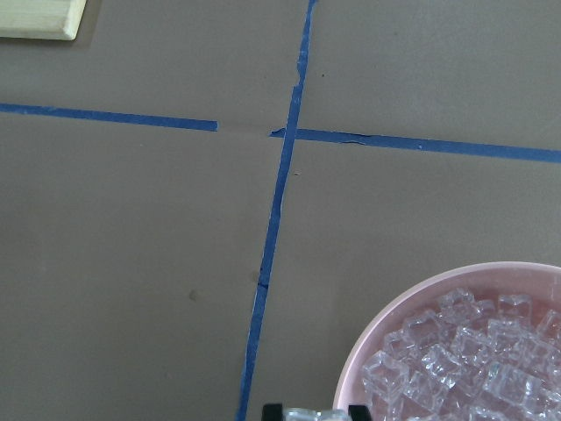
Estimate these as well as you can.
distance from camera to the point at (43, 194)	0.418 meters.
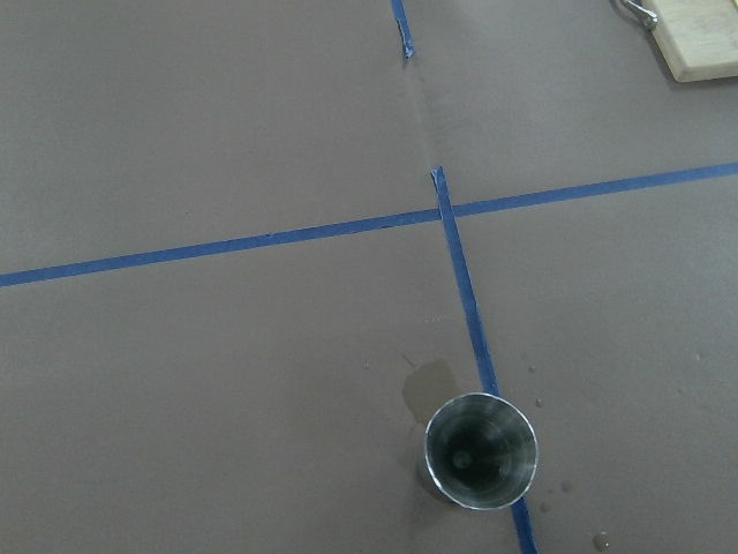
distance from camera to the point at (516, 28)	0.474 meters.
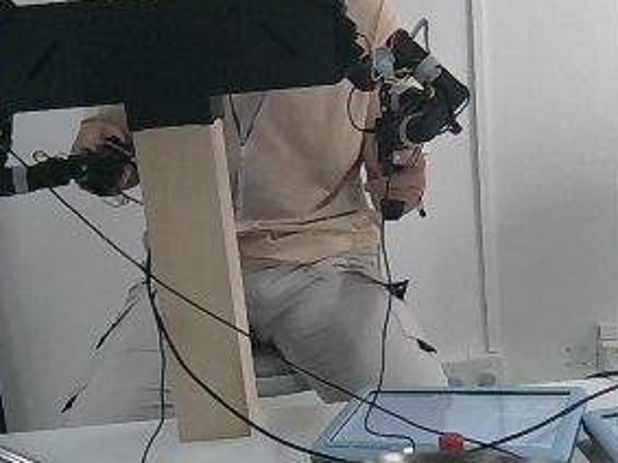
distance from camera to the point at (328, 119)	1.723 meters.
